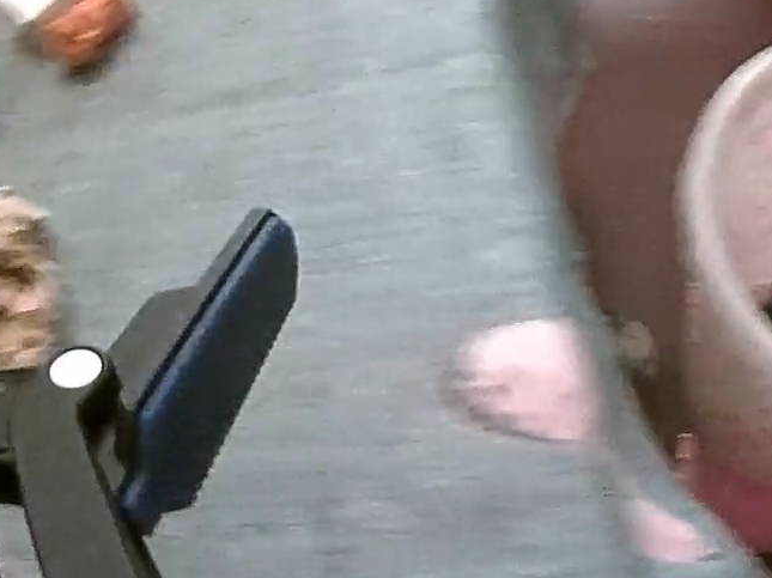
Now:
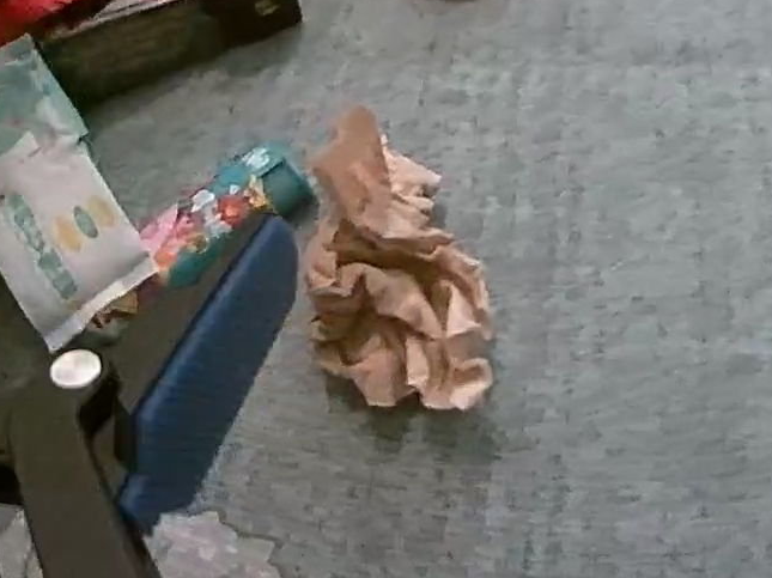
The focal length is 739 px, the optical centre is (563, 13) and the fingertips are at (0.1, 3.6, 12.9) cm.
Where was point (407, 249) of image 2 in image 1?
out of view
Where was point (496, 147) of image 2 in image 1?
[90, 189]
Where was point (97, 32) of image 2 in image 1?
out of view
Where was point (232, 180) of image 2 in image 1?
out of view
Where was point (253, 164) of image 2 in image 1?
out of view
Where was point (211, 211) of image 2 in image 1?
out of view
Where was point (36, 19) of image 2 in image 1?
out of view
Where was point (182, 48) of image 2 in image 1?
out of view
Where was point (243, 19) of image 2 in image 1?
out of view
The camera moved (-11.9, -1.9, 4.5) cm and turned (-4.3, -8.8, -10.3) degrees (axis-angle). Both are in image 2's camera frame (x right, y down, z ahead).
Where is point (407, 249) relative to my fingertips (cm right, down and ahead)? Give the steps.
Match in image 1: out of view, so can't triangulate
Depth: about 14.9 cm
Right of the camera: about -3.3 cm
Down from the camera: about 5.0 cm
From the fingertips = (right, down, depth) - fingertips = (-3.3, 5.0, 14.9) - (0.1, 3.6, 12.9) = (-3.4, 1.4, 2.0) cm
Between the fingers? no
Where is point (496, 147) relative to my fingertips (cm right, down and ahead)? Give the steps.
Match in image 1: (90, 189)
Lens distortion: too large to triangulate
Depth: about 19.5 cm
Right of the camera = (x - centre x) * depth / focal length = (496 - 563) * 19.5 / 739 = -1.8 cm
Down from the camera = (y - centre y) * depth / focal length = (147 - 13) * 19.5 / 739 = 3.5 cm
From the fingertips = (right, down, depth) - fingertips = (-1.8, 3.5, 19.5) - (0.1, 3.6, 12.9) = (-1.9, -0.1, 6.6) cm
Between the fingers? no
